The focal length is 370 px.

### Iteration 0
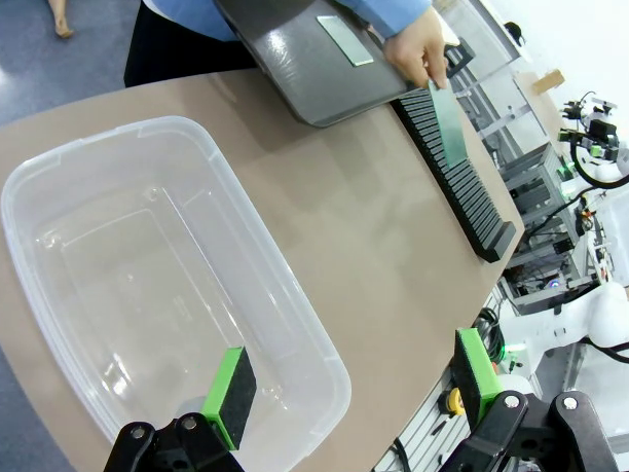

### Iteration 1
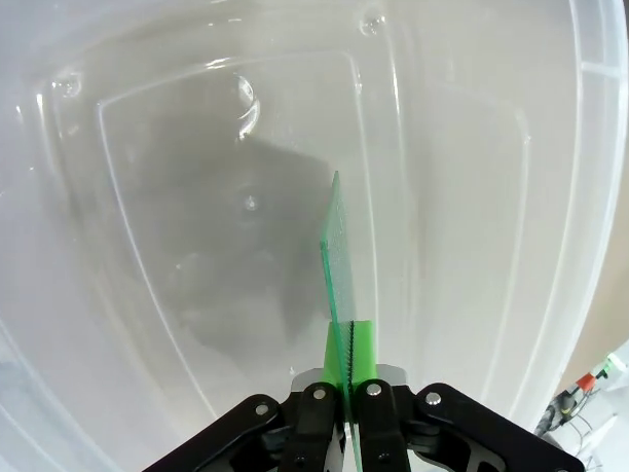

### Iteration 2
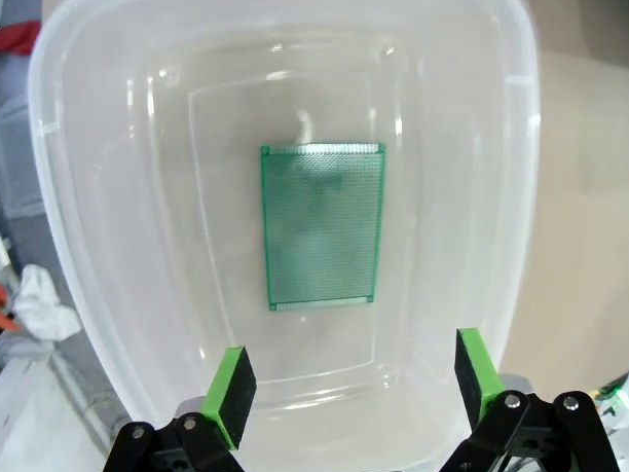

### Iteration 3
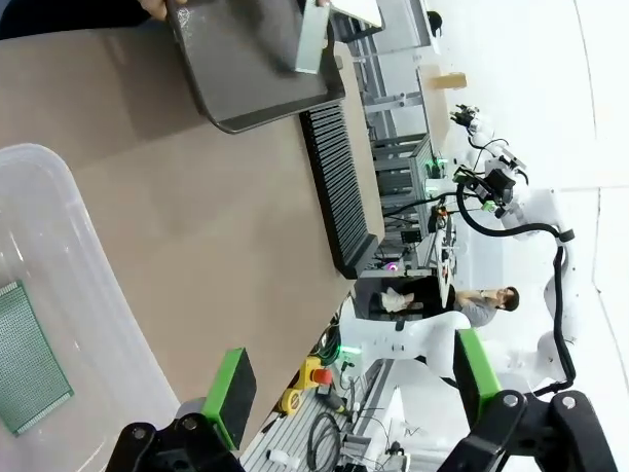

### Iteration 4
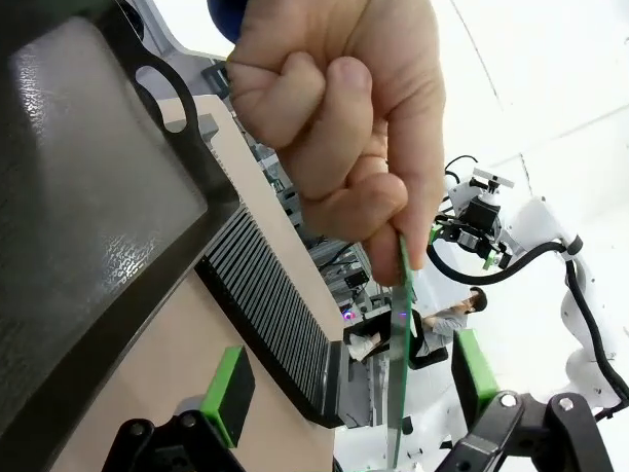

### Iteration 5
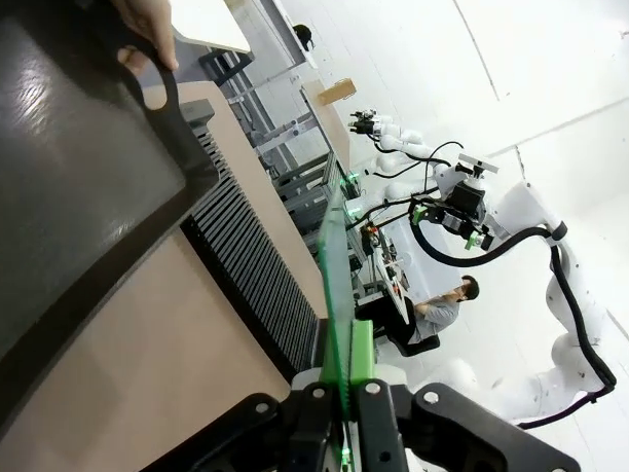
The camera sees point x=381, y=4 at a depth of 3300 mm.
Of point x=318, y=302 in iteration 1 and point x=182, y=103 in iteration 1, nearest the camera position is point x=182, y=103 in iteration 1.
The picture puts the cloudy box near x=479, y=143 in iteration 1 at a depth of 145 mm.
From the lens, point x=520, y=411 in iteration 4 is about 82 mm away.
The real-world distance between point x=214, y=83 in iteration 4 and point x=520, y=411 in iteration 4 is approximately 3320 mm.
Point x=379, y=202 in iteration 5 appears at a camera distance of 2522 mm.
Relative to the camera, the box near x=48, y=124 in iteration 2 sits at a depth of 117 mm.
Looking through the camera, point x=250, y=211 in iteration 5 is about 613 mm away.
